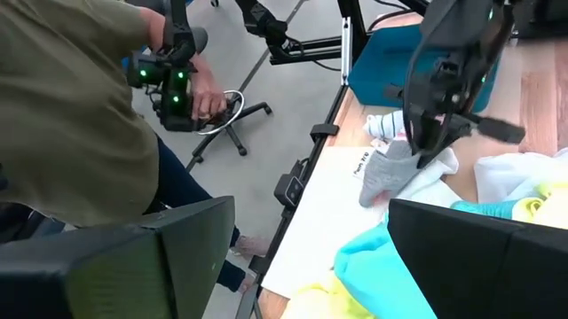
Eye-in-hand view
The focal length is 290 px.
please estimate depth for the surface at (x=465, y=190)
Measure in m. 0.426 m
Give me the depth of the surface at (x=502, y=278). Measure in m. 0.062 m
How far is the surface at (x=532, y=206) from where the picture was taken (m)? 0.311 m
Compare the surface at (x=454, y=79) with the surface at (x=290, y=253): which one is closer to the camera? the surface at (x=454, y=79)
